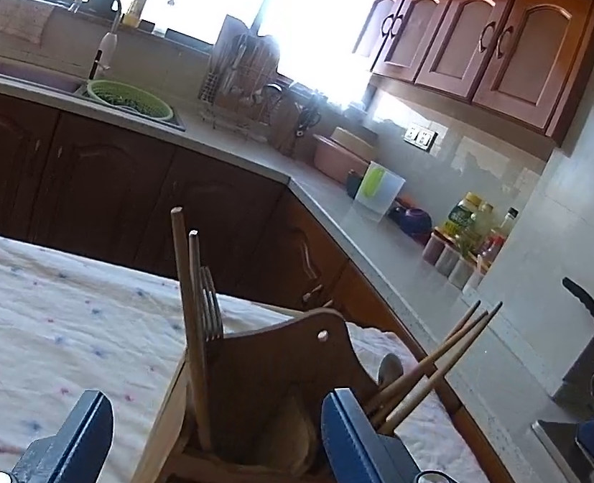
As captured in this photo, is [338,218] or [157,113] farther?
[157,113]

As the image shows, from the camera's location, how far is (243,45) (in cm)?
148.2

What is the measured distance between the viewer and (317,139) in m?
1.774

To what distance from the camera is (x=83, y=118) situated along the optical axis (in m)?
1.089

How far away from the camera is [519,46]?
1026 millimetres

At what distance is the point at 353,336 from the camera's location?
0.666 metres

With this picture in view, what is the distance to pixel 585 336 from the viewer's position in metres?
0.748

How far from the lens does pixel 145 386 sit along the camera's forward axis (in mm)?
374

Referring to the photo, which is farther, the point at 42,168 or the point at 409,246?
the point at 409,246

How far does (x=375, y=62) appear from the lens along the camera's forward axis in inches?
64.51

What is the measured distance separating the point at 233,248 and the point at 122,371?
1.047 m

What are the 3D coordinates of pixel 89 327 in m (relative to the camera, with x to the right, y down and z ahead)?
(-0.207, 0.085, 0.404)

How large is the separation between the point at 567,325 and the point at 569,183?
1.035 feet

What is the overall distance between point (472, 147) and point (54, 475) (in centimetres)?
161.1

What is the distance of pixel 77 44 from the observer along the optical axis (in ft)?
4.644

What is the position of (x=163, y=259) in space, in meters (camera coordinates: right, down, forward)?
(-0.420, 0.053, 1.355)

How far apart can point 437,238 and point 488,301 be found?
0.898ft

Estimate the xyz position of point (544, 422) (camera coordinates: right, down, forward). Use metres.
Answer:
(0.414, 0.272, 0.594)

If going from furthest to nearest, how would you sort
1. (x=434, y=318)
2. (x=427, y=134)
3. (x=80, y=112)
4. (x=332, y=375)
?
(x=427, y=134) → (x=80, y=112) → (x=434, y=318) → (x=332, y=375)

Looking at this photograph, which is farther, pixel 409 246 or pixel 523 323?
pixel 409 246

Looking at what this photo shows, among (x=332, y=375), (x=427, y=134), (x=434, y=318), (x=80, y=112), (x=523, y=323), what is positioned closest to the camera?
(x=332, y=375)

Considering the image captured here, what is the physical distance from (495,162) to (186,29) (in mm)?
1324

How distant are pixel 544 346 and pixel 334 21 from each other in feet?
5.488
